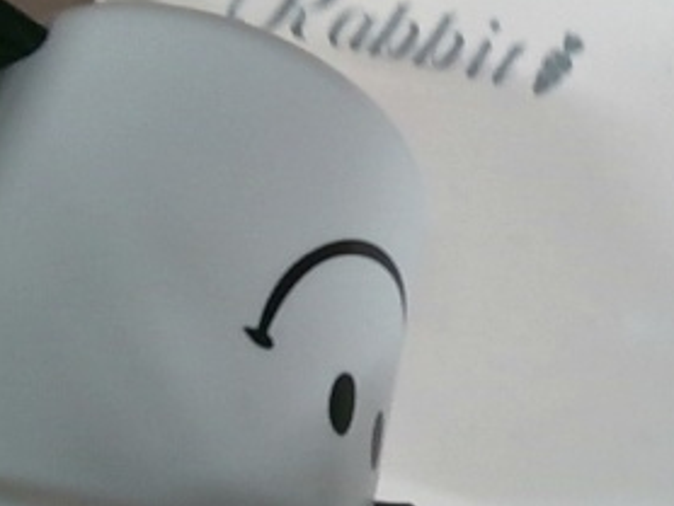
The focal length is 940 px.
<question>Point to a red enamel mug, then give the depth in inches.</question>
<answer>Not in view</answer>
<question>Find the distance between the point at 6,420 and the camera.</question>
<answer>Approximately 4.7 inches</answer>
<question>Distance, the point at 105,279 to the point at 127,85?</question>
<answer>Approximately 1.3 inches</answer>
